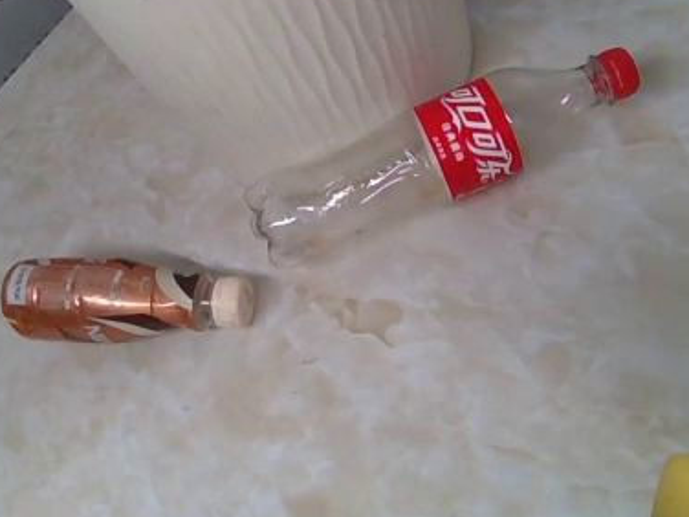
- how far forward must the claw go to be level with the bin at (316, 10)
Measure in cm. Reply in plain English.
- The bin at (316, 10) lies ahead of the gripper tips, along the gripper axis, by 30.4 cm.
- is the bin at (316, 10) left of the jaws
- Nope
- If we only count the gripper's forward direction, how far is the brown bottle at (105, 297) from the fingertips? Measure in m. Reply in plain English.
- In the gripper's forward direction, the gap from the tips to the brown bottle at (105, 297) measures 0.317 m.
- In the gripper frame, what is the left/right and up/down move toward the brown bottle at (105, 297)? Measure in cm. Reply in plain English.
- The alignment correction needed for the brown bottle at (105, 297) in the gripper's frame is 11.9 cm left and 16.9 cm down.
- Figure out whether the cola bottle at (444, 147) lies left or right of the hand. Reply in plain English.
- To grasp the cola bottle at (444, 147), the jaws have to slide right.
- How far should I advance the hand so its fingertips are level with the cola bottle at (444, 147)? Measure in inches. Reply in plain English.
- The approach depth from the fingertips to the cola bottle at (444, 147) is about 12.6 in.
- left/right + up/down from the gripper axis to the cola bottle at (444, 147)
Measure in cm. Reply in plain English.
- The in-plane displacement from the gripper axis to the cola bottle at (444, 147) amounts to 8.5 cm right and 7.1 cm down.
